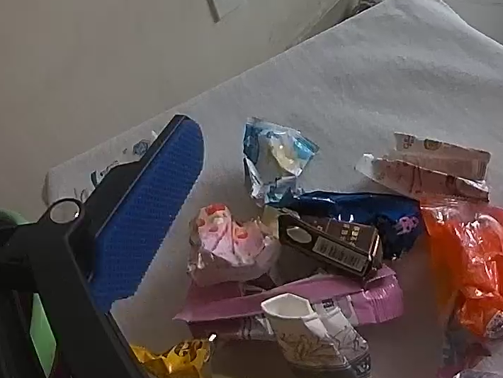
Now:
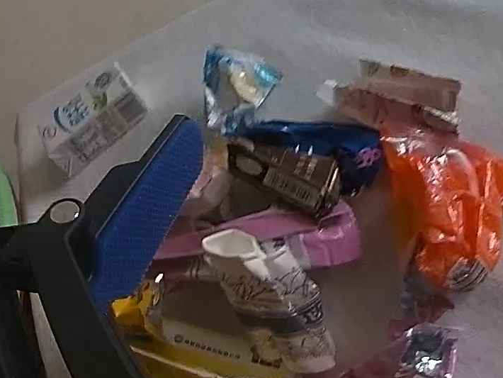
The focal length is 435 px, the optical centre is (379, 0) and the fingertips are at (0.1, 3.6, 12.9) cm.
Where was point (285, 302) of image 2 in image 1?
[341, 356]
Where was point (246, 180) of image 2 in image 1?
[296, 248]
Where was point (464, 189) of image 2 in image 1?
[497, 250]
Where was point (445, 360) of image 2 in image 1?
out of view
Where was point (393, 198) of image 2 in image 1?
[432, 261]
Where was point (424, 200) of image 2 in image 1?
[461, 261]
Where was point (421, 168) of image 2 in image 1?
[457, 232]
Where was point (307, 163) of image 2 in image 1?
[351, 231]
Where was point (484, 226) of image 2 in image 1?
out of view
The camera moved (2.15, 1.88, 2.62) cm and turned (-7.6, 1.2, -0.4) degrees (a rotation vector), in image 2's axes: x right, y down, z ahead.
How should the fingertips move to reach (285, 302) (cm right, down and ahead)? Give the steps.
Match in image 1: (341, 356)
Lens distortion: too large to triangulate
Depth ≈ 18.0 cm
Right of the camera ≈ -4.8 cm
Down from the camera ≈ 15.4 cm
From the fingertips = (right, down, depth) − fingertips = (-4.8, 15.4, 18.0) − (0.1, 3.6, 12.9) = (-4.9, 11.8, 5.1) cm
Between the fingers? no
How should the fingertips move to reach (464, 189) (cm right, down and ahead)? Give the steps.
Match in image 1: (497, 250)
Lens distortion: too large to triangulate
Depth ≈ 24.6 cm
Right of the camera ≈ 5.2 cm
Down from the camera ≈ 11.5 cm
From the fingertips = (right, down, depth) − fingertips = (5.2, 11.5, 24.6) − (0.1, 3.6, 12.9) = (5.1, 7.9, 11.7) cm
Between the fingers? no
